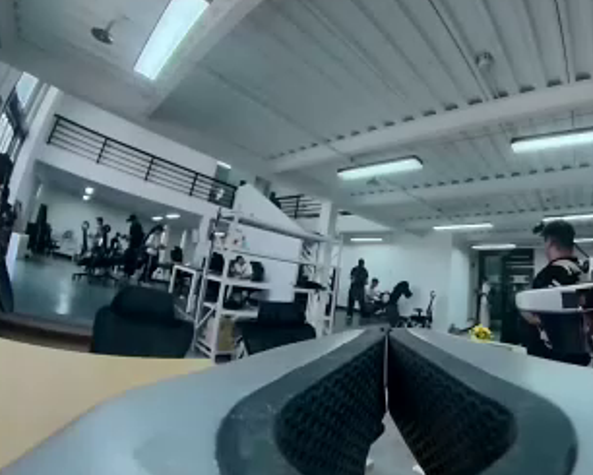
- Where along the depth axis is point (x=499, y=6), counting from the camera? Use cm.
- About 115.5 centimeters from the camera.
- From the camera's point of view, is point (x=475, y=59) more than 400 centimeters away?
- No
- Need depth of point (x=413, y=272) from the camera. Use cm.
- Looks like 424.7 centimeters.
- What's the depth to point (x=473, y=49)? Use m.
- I'd estimate 1.547 meters.
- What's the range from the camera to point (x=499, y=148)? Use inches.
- About 103.8 inches.
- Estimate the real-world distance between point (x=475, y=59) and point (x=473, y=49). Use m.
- It's about 0.106 meters.
